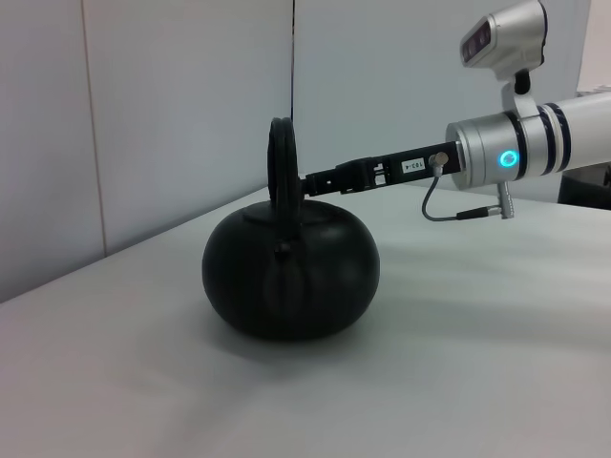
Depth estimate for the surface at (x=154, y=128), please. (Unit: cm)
The depth is 63.1 centimeters.
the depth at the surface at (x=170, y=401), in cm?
It's 35.8 centimeters away.
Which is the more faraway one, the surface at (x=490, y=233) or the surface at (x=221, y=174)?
That's the surface at (x=221, y=174).
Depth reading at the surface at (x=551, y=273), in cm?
Depth: 55.1 centimeters.
